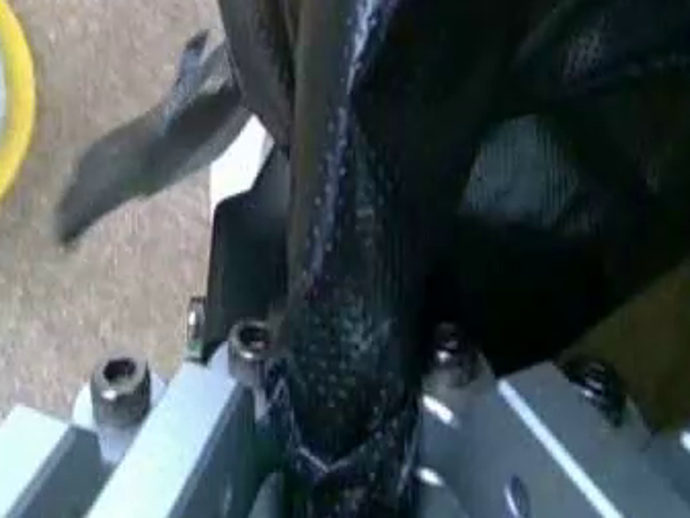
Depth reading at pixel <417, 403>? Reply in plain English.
Looking through the camera, pixel <417, 403> is about 10.2 centimeters away.

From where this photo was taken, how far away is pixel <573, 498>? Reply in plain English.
From where the picture was taken, pixel <573, 498> is about 8.0 centimeters away.

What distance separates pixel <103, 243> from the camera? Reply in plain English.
Looking through the camera, pixel <103, 243> is about 42.6 centimeters away.

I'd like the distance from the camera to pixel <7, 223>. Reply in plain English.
Looking through the camera, pixel <7, 223> is about 39.2 centimeters away.

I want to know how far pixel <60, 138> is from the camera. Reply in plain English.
Relative to the camera, pixel <60, 138> sits at a depth of 41.2 centimeters.

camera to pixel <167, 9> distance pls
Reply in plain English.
The scene depth at pixel <167, 9> is 45.9 centimeters.

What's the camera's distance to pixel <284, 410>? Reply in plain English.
Pixel <284, 410> has a depth from the camera of 10.1 centimeters.

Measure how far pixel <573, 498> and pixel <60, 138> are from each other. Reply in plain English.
The distance separating pixel <573, 498> and pixel <60, 138> is roughly 40.1 centimeters.

